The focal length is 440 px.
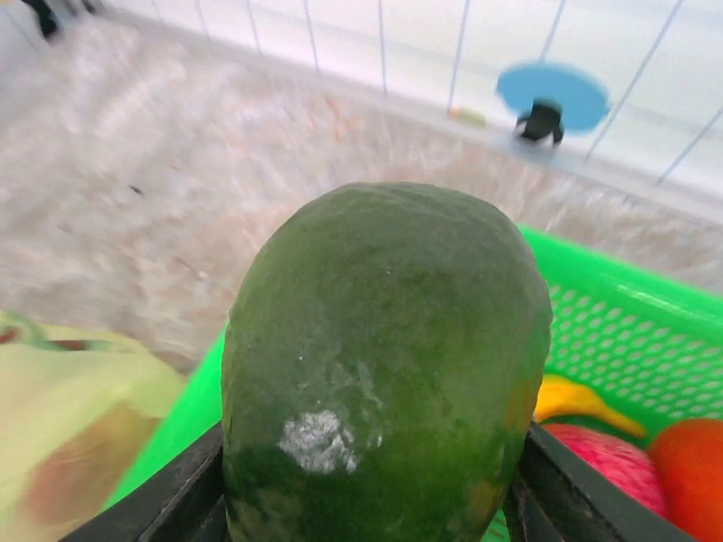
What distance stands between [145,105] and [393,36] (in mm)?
251

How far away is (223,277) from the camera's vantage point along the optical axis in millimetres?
334

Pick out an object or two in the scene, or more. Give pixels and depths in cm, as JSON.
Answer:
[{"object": "fruit", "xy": [384, 339], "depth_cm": 5.8}, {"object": "green basket", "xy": [633, 328], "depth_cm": 21.6}]

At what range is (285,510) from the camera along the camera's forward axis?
6.0 centimetres

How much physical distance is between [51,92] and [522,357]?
0.56m

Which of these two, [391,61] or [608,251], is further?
[391,61]

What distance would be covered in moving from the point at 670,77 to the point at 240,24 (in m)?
0.40

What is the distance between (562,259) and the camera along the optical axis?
0.697 ft

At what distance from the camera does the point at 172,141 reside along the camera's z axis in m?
0.41

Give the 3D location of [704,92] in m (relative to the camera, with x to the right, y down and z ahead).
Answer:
(0.230, -0.122, 0.297)

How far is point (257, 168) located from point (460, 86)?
0.19 metres

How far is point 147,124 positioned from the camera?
41.9cm

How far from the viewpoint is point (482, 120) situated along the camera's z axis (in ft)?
1.33

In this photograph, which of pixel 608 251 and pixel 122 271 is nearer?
pixel 608 251

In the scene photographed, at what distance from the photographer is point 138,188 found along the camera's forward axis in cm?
38.3

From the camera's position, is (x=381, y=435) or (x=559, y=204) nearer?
(x=381, y=435)

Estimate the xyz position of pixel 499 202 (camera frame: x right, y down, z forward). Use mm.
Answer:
(105, -54, 347)

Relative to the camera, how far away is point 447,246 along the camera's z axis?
0.216ft
